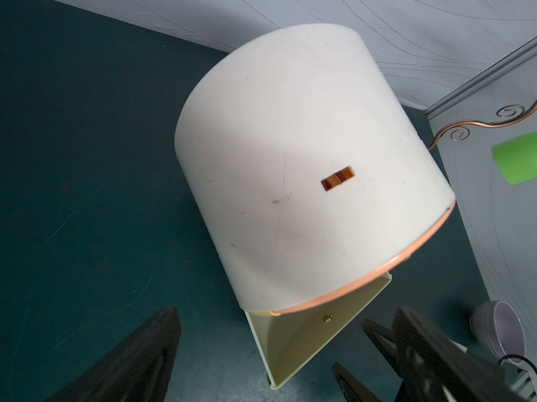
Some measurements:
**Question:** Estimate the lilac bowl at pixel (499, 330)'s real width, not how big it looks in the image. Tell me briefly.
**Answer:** Just about 0.109 meters.

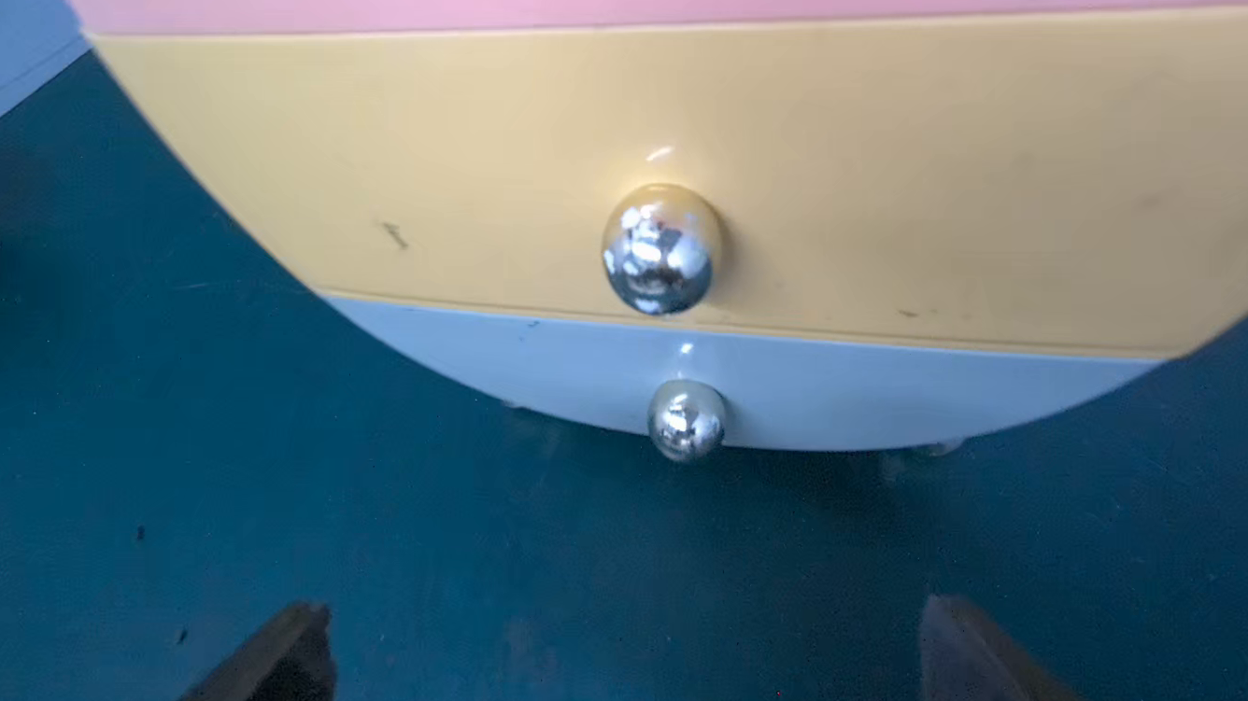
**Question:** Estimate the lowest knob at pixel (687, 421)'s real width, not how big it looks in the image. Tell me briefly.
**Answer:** Just about 0.018 meters.

